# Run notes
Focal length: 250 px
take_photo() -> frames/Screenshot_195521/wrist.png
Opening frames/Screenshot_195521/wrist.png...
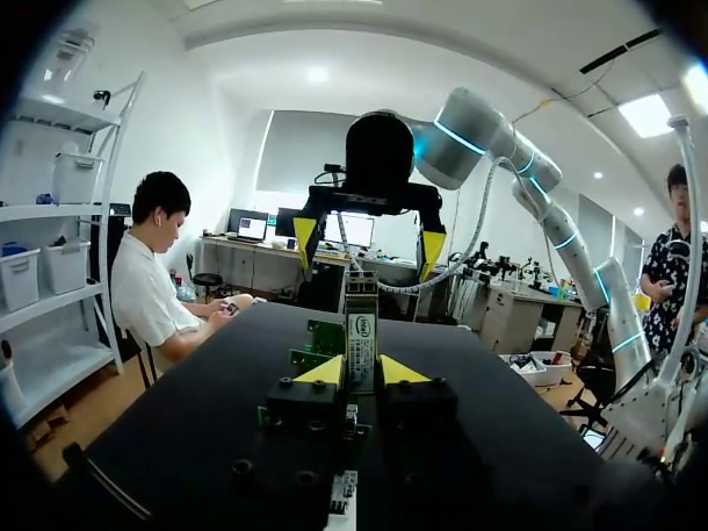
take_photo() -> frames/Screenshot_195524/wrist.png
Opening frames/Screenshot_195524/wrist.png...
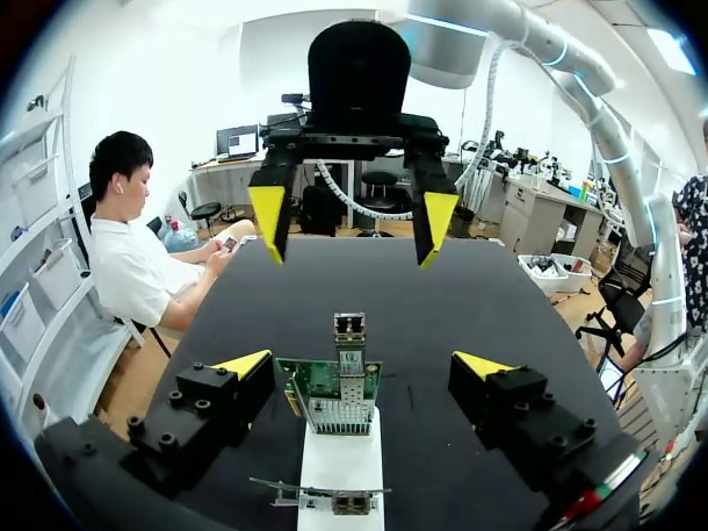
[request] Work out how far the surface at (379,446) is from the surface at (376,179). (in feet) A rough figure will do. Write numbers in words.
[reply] Seven feet
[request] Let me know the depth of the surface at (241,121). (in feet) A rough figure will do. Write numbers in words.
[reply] Eight feet
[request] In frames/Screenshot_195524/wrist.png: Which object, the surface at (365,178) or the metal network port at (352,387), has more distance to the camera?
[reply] The surface at (365,178)
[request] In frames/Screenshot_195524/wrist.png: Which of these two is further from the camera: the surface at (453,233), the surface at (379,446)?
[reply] The surface at (453,233)
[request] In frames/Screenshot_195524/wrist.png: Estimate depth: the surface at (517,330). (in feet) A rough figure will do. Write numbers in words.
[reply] One foot
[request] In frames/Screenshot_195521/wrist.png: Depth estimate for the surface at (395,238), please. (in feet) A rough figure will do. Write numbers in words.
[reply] Ten feet
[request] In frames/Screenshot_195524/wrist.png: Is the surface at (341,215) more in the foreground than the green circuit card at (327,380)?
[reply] No
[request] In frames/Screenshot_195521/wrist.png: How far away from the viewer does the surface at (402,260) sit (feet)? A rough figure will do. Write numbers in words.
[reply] Nine feet
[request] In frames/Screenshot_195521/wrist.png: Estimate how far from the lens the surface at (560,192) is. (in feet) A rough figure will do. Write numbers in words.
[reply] Nine feet
